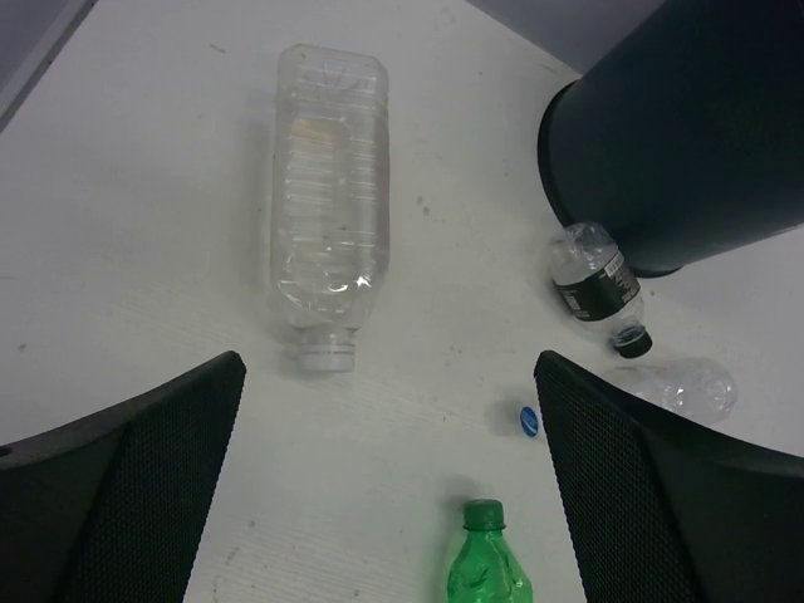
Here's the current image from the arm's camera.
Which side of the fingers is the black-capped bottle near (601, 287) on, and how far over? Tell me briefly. About 0.173 m to the right.
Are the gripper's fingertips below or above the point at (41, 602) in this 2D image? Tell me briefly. In the 2D image, the gripper's fingertips are above the point at (41, 602).
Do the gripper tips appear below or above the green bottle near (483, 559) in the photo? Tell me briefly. In the photo, the gripper tips are above the green bottle near (483, 559).
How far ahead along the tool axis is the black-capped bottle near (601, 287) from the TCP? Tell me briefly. 0.208 m more.
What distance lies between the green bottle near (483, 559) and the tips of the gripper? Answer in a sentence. The fingertips are 0.272 m from the green bottle near (483, 559).
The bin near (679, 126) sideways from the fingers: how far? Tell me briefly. Roughly 0.206 m to the right for the bin near (679, 126).
